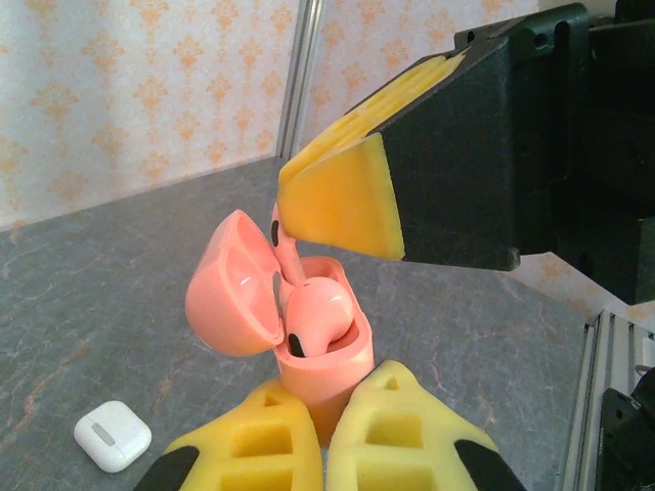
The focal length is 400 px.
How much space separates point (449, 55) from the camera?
11.9 cm

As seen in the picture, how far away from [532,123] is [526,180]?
1.5cm

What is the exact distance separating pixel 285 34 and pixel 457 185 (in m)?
0.82

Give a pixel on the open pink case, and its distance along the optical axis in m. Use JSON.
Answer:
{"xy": [235, 297], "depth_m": 0.073}

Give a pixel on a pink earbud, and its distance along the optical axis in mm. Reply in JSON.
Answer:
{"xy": [286, 249], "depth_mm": 119}

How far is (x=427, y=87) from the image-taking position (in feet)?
0.34

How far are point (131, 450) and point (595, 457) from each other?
477 mm

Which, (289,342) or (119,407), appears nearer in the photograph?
(289,342)

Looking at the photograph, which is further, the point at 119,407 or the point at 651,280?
the point at 119,407

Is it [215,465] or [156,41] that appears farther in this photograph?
[156,41]

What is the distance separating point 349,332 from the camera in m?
0.09

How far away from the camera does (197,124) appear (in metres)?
0.74

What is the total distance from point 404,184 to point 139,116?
649 millimetres

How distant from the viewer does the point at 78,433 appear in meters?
0.33

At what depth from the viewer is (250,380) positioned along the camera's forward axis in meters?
0.43

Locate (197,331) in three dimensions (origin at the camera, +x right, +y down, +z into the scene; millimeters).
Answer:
(-24, 16, 77)

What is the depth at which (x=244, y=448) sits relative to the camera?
0.07 metres

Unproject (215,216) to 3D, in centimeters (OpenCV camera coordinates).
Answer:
(-18.0, -5.1, 67.8)

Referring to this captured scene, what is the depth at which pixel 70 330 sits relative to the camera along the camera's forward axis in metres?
0.43
